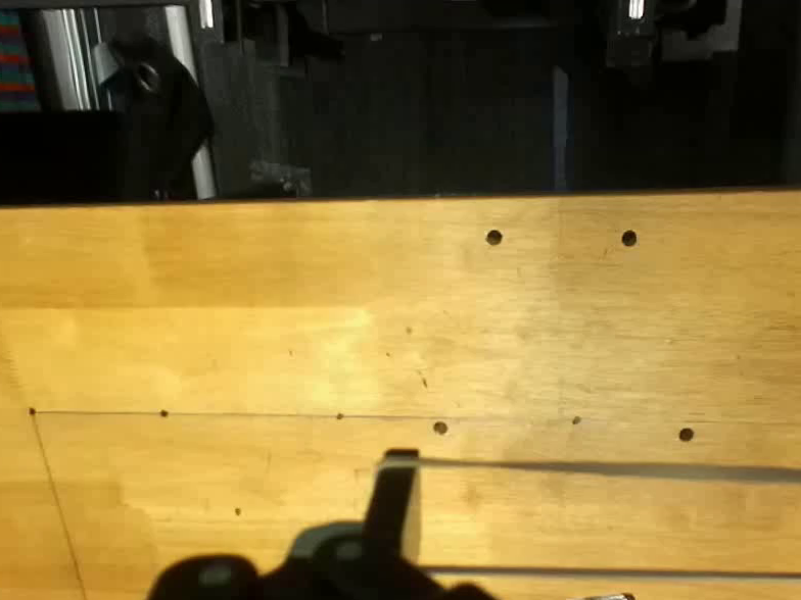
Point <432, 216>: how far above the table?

Its height is 0.0 centimetres.

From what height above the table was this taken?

It's 44.5 centimetres up.

